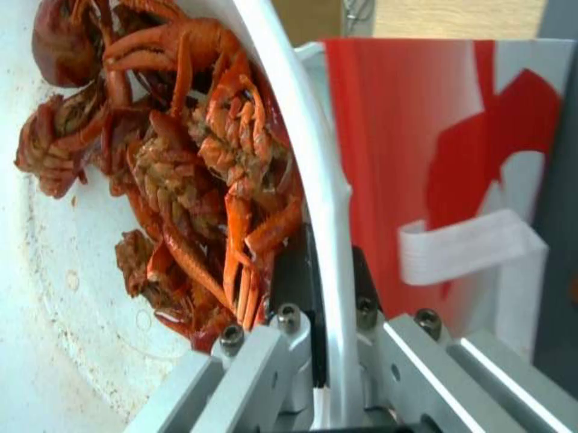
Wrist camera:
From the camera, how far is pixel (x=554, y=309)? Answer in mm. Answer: 323
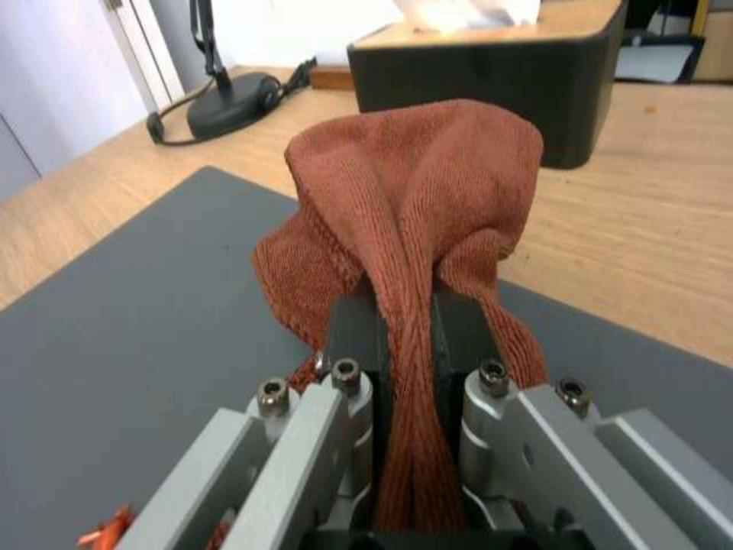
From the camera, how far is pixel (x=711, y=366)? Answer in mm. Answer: 185
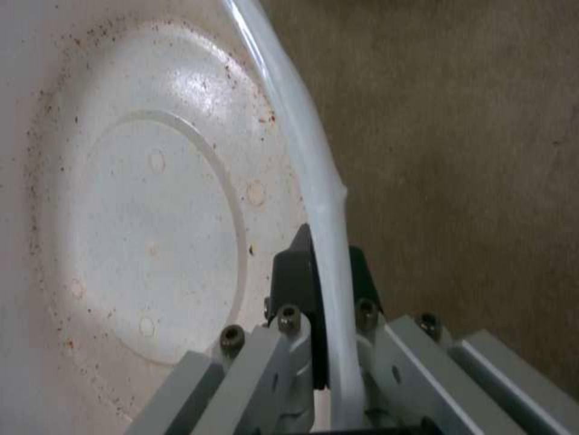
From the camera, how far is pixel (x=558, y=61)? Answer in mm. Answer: 581
